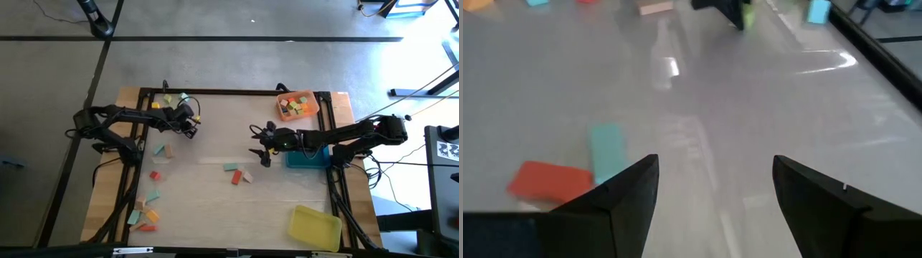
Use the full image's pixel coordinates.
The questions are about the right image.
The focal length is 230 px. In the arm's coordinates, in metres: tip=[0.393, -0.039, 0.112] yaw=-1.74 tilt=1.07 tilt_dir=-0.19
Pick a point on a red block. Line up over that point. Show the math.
Red block: pixel (548, 181)
Going straight down, the gripper lands at: (696, 237)
Offset right in the image: about -0.130 m
Offset up in the image: about 0.038 m
Image right, in the arm's axes = (cos(yaw), sin(yaw)) = (cos(-1.74), sin(-1.74)) = (-0.168, -0.986)
Image up, in the arm's axes = (-sin(yaw), cos(yaw)) = (0.986, -0.168)
Move = offset right * image right + offset up * image up = -0.130 * (-0.168, -0.986) + 0.038 * (0.986, -0.168) = (0.059, 0.122) m
New position = tip + move = (0.393, -0.039) + (0.059, 0.122) = (0.452, 0.083) m
Distance to move = sqrt(0.059^2 + 0.122^2) = 0.136 m
Lined up before moving (within 0.02 m)? 0.136 >= 0.02, so no
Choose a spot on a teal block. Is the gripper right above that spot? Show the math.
Teal block: pixel (607, 152)
Going straight down, the gripper lands at: (696, 237)
Offset right in the image: about -0.088 m
Offset up in the image: about 0.069 m
Image right, in the arm's axes = (cos(yaw), sin(yaw)) = (cos(-1.74), sin(-1.74)) = (-0.168, -0.986)
Image up, in the arm's axes = (-sin(yaw), cos(yaw)) = (0.986, -0.168)
Move = offset right * image right + offset up * image up = -0.088 * (-0.168, -0.986) + 0.069 * (0.986, -0.168) = (0.083, 0.075) m
New position = tip + move = (0.393, -0.039) + (0.083, 0.075) = (0.476, 0.036) m
Distance to move = sqrt(0.083^2 + 0.075^2) = 0.112 m
Lined up (within 0.02 m)? 0.112 >= 0.02, so no
